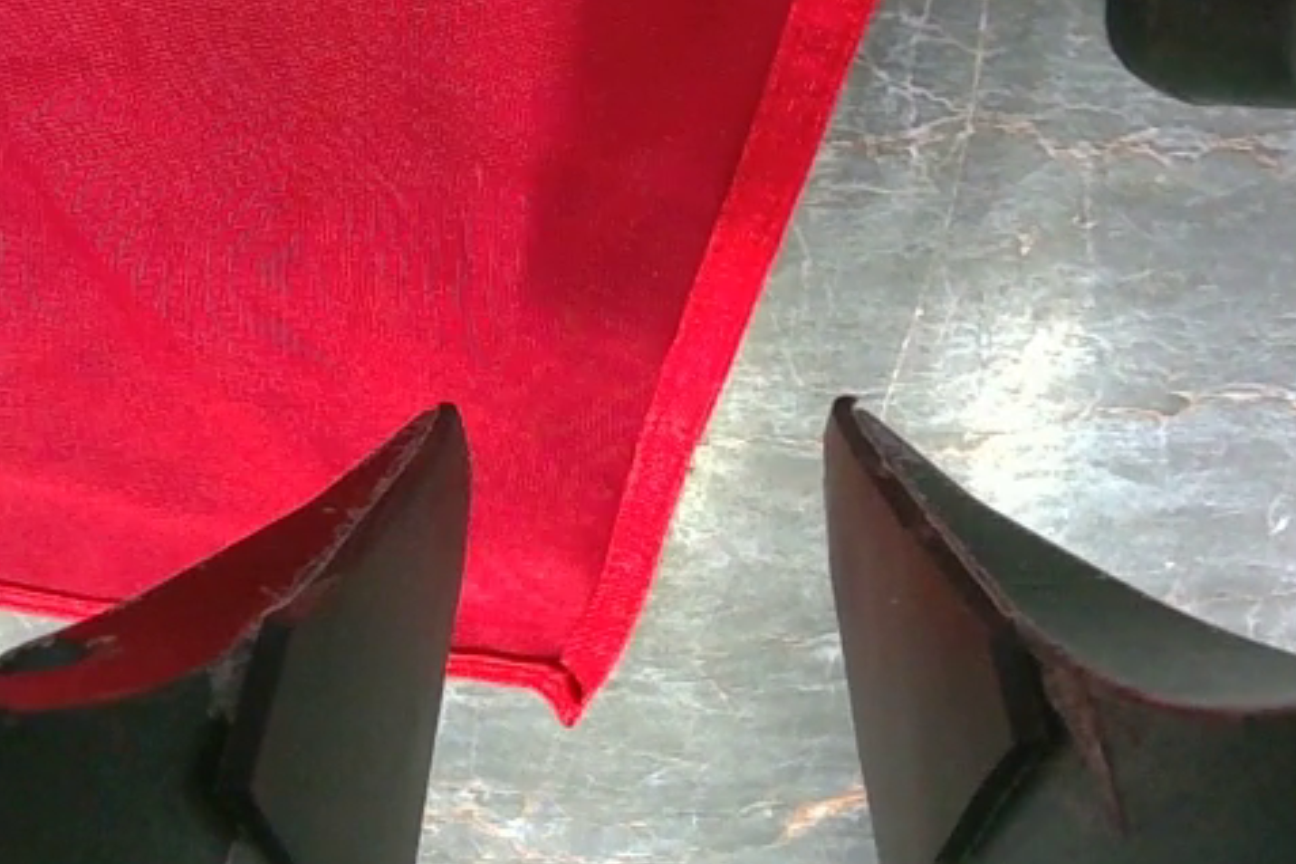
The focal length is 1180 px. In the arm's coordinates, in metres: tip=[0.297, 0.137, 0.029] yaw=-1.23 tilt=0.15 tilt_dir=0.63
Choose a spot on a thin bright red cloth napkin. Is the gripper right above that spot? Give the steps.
Thin bright red cloth napkin: pixel (186, 31)
Spot straight below the gripper: (652, 318)
Gap right in the image ≈ -0.054 m
Gap up in the image ≈ 0.046 m
Image right, in the arm's axes = (cos(yaw), sin(yaw)) = (cos(-1.23), sin(-1.23)) = (0.334, -0.942)
Image up, in the arm's axes = (-sin(yaw), cos(yaw)) = (0.942, 0.334)
Move = gap right * image right + gap up * image up = -0.054 * (0.334, -0.942) + 0.046 * (0.942, 0.334) = (0.025, 0.066) m
Target = tip + move = (0.297, 0.137) + (0.025, 0.066) = (0.322, 0.203) m
Distance to move = sqrt(0.025^2 + 0.066^2) = 0.071 m
Lined up (within 0.02 m)? 0.071 >= 0.02, so no
